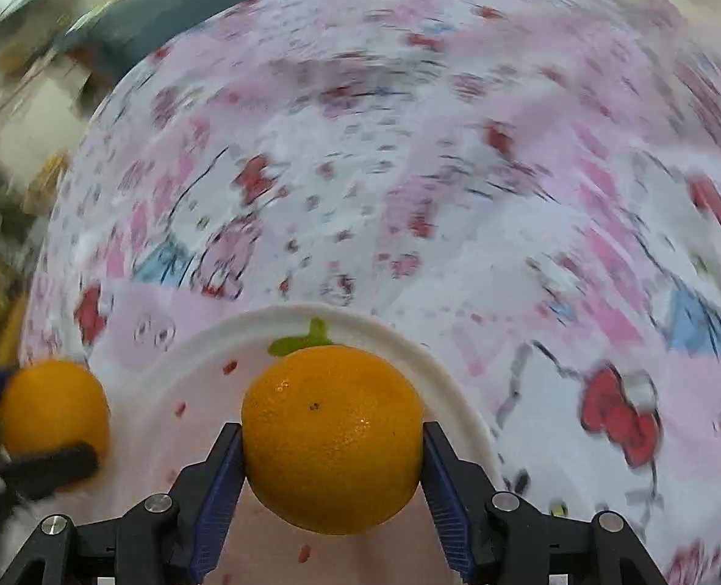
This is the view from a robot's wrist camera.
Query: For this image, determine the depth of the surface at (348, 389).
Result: Along the camera's viewing axis, the surface at (348, 389) is 10.8 centimetres out.
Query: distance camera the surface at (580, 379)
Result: The distance between the lens and the surface at (580, 379) is 13.8 centimetres.
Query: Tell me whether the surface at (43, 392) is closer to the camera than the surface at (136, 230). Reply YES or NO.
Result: YES.
